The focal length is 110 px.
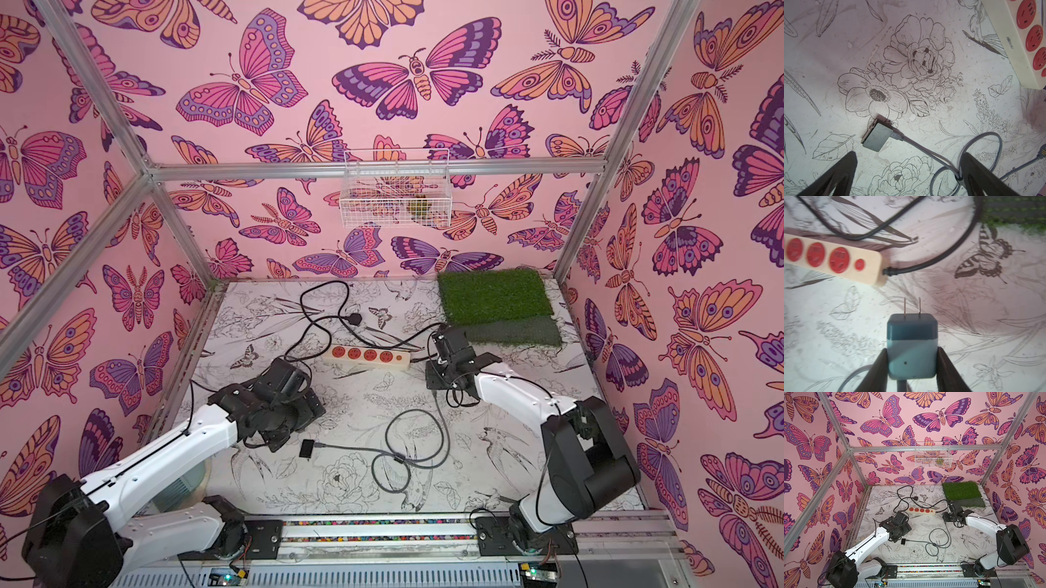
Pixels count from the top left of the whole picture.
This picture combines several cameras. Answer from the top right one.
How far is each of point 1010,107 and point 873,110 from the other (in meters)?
0.302

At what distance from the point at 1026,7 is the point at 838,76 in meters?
0.270

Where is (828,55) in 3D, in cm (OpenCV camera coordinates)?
(-9.9, -4.5, 12.0)

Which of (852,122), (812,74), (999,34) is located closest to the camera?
(812,74)

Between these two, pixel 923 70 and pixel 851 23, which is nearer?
pixel 851 23

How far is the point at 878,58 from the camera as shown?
0.457 ft

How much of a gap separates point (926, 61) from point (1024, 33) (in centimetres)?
15.9

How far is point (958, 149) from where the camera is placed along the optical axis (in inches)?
9.60

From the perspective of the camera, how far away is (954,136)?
0.228 m

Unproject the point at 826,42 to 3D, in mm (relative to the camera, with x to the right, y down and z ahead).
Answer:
(-98, -58, 116)

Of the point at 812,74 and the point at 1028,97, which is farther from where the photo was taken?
the point at 1028,97

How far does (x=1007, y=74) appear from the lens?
231 millimetres

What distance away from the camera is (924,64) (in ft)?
0.537

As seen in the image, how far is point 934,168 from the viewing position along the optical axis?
0.233m

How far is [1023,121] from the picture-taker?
0.998ft

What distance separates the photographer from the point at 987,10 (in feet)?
0.563

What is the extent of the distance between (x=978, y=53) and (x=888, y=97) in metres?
0.166

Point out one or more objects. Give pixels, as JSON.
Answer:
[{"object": "grey cable", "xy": [925, 151]}]
